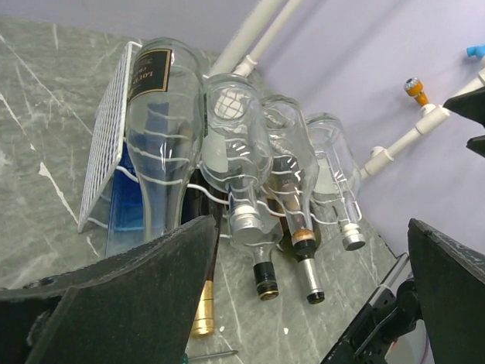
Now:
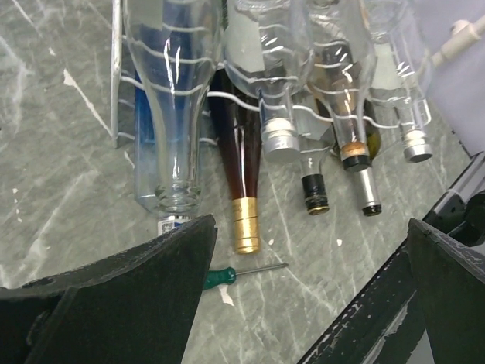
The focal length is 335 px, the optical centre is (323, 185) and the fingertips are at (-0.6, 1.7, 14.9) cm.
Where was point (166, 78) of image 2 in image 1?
[157, 171]
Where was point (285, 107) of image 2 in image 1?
[248, 199]
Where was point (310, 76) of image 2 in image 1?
[266, 178]
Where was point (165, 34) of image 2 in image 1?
[158, 138]
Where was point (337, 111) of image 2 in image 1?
[288, 207]
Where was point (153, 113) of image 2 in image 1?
[144, 199]
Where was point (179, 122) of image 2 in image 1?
[164, 209]
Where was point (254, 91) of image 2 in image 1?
[223, 187]
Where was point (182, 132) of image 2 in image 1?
[166, 217]
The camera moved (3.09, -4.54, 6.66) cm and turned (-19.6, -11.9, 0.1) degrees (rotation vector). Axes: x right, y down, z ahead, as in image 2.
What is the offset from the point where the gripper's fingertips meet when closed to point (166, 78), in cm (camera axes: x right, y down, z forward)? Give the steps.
Same point in image 1: (157, 171)
Lens distortion: small
With the camera's turn undone = (157, 171) rotated by (19.6, 11.9, -0.1) degrees = (228, 56)
Disparity in x = 228 - 166 = 62 px
Pixels from centre = 228 - 323 = -95 px
Depth = (focal length * move right - pixels from centre * move ahead) / disparity = (335 * 3.09 - (-95) * 6.66) / 62 = (1035.15 - (-632.7)) / 62 = 1667.85 / 62 = 26.9 cm
Right of the camera ≈ -12.8 cm
Down from the camera ≈ -8.7 cm
Offset = (right, down, depth) - fingertips = (-12.8, -8.7, 26.9) - (-0.6, 1.7, 14.9) = (-12.2, -10.4, 12.0) cm
Between the fingers? no
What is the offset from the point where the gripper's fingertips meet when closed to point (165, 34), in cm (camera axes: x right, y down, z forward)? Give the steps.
Same point in image 1: (158, 138)
Lens distortion: small
With the camera's turn undone = (158, 138) rotated by (19.6, 11.9, -0.1) degrees = (225, 19)
Disparity in x = 225 - 165 = 60 px
Pixels from centre = 225 - 323 = -98 px
Depth = (focal length * move right - pixels from centre * move ahead) / disparity = (335 * 3.09 - (-98) * 6.66) / 60 = (1035.15 - (-652.68)) / 60 = 1687.83 / 60 = 28.1 cm
Right of the camera ≈ -13.5 cm
Down from the camera ≈ -12.9 cm
Offset = (right, down, depth) - fingertips = (-13.5, -12.9, 28.1) - (-0.6, 1.7, 14.9) = (-12.9, -14.6, 13.2) cm
Between the fingers? no
